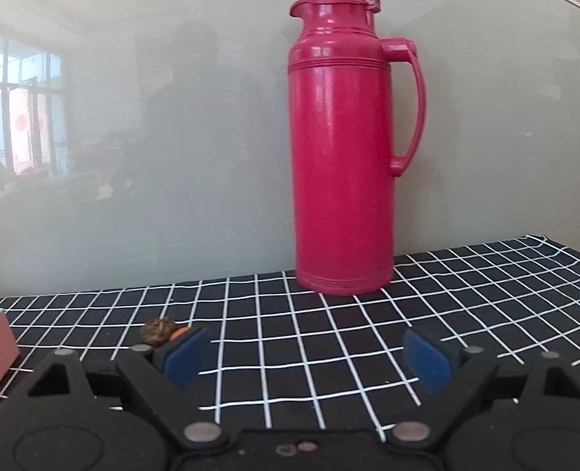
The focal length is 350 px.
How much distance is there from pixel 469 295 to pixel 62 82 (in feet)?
2.147

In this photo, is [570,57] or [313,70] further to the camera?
[570,57]

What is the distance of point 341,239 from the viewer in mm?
422

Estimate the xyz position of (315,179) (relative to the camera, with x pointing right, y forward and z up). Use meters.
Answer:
(0.030, 0.418, 0.067)

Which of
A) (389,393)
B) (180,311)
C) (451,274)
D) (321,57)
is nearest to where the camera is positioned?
(389,393)

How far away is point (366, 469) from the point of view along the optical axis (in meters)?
0.046

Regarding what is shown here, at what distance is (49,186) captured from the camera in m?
0.460

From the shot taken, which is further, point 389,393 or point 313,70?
point 313,70

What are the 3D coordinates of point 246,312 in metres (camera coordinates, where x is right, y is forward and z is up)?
(-0.052, 0.407, -0.090)

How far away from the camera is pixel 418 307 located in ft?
1.269

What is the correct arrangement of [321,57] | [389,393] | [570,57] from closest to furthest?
[389,393] → [321,57] → [570,57]

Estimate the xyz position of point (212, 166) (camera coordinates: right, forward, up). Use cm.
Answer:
(-11.1, 49.2, 9.8)

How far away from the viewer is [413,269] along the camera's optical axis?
48.5cm

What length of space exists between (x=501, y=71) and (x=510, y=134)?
0.385ft

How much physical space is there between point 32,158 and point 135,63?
22.2 cm

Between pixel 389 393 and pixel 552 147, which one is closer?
pixel 389 393

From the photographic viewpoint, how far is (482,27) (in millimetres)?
477

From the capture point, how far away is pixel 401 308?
390 millimetres

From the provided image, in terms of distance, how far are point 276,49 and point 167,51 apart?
0.520ft

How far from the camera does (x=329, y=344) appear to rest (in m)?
0.336

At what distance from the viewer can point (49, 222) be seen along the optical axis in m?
0.474

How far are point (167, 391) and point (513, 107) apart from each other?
684mm

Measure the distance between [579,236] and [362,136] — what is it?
0.646 m
